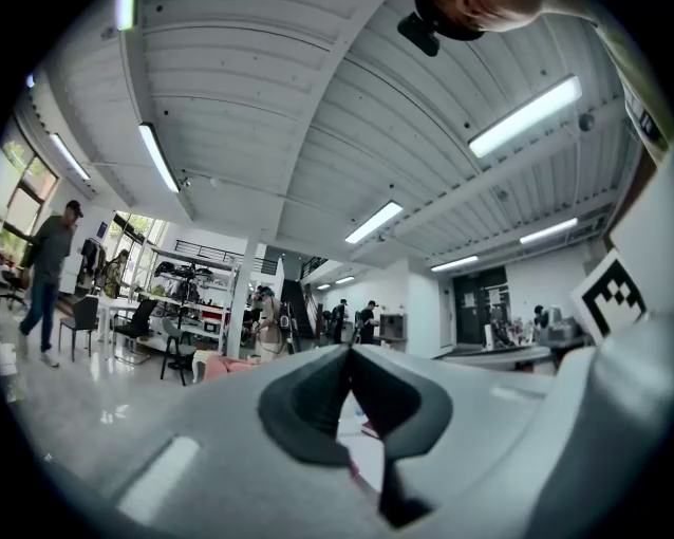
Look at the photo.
> I want to know how far pixel column 466, row 193 is from the camera. In m, please. Round it. Format: JSON
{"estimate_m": 1.6}
> Of the two, pixel column 390, row 173 and pixel column 482, row 332, which one is farther back? Format: JSON
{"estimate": "pixel column 482, row 332"}
> How far off is pixel column 299, row 223 from whoever took this picture, in m? Round it. Format: JSON
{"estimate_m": 3.0}
